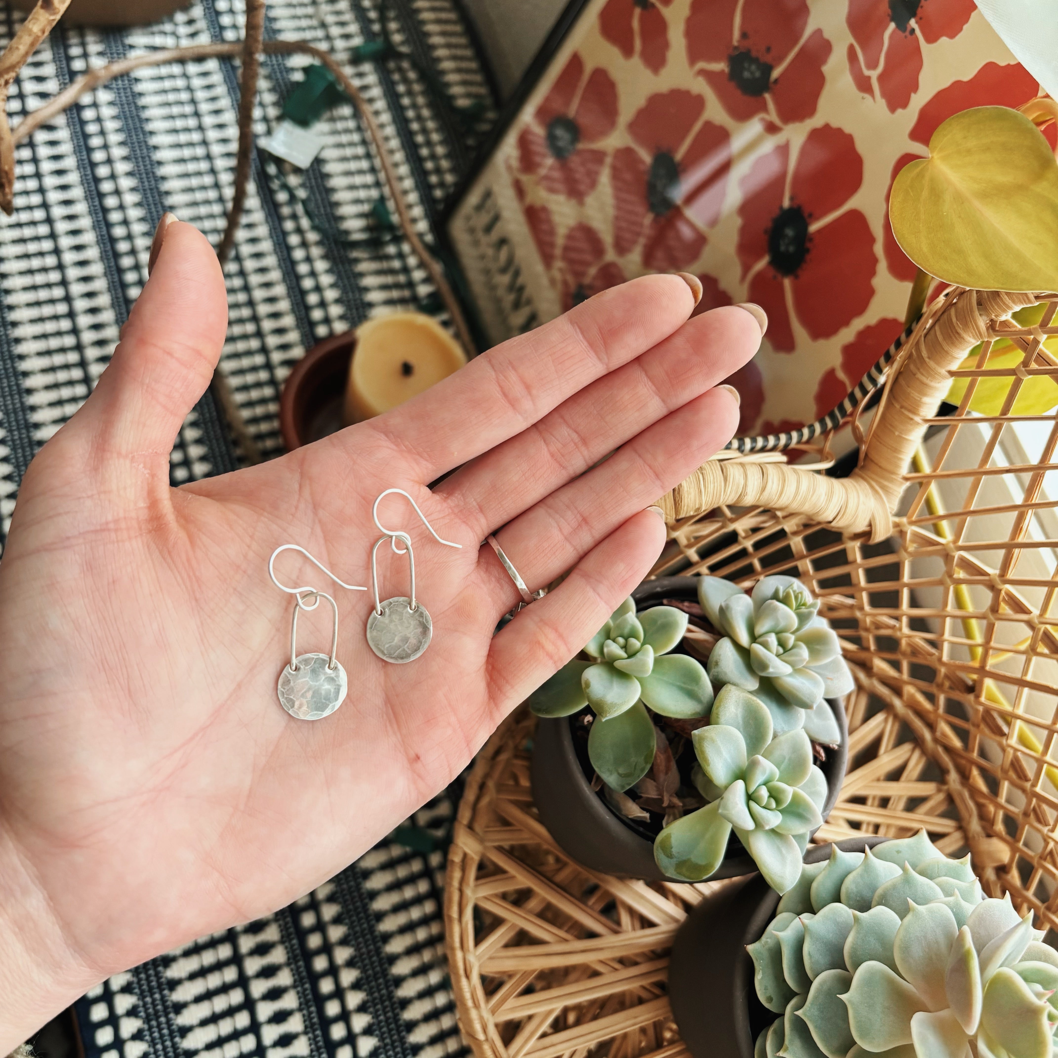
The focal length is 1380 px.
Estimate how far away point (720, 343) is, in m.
0.30
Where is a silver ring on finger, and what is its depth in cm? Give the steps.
Pixel: (515, 575)
Opposite edges: (488, 535), (533, 601)
Apparent size = sqrt((533 - 488)^2 + (601 - 535)^2) = 80 px
True size: about 1.8 cm
Depth = focal length * true size / apparent size = 1380 * 1.8 / 80 = 31.1 cm
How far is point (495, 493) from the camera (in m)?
0.31
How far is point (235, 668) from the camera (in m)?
0.28
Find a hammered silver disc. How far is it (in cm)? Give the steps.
Pixel: (312, 687)
Opposite edges: (281, 705), (343, 669)
Apparent size = sqrt((343 - 281)^2 + (705 - 669)^2) = 72 px
True size: about 1.5 cm
Depth = focal length * true size / apparent size = 1380 * 1.5 / 72 = 28.8 cm
